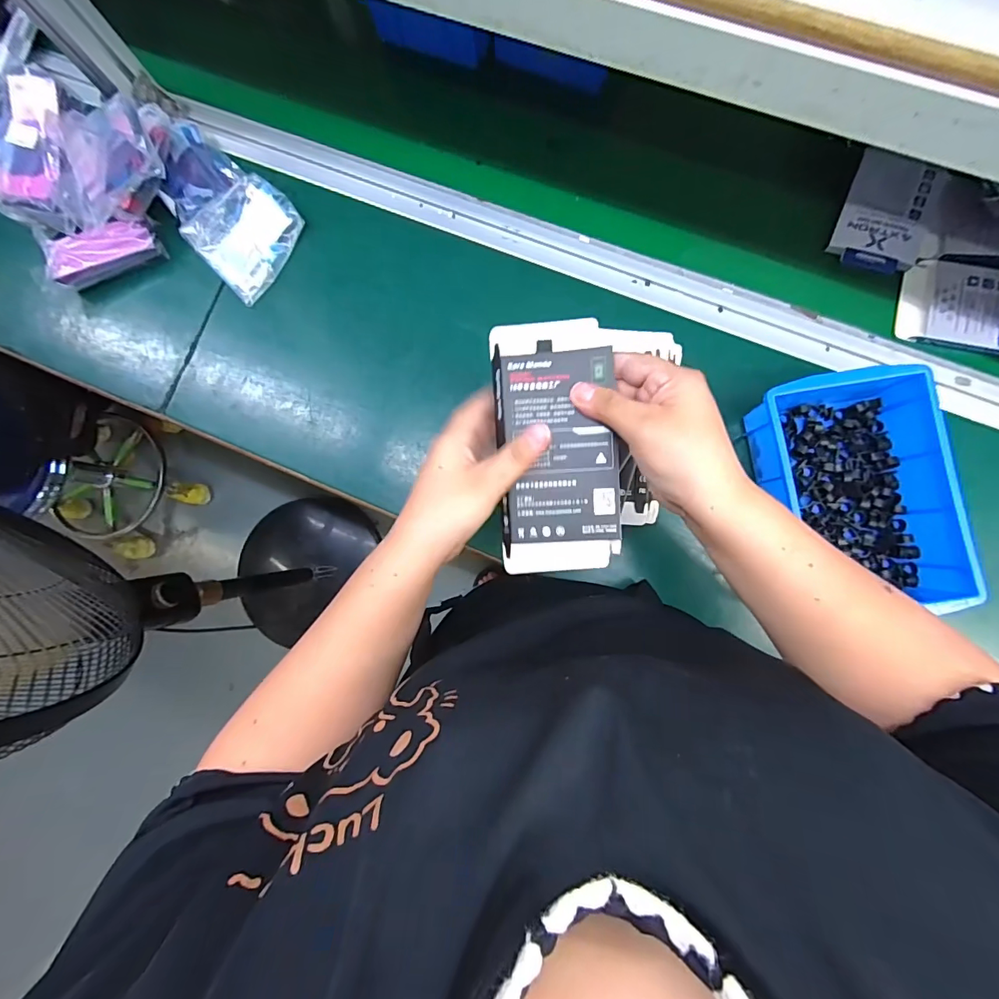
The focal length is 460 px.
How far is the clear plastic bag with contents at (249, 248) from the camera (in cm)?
48.2
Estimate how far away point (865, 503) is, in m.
0.37
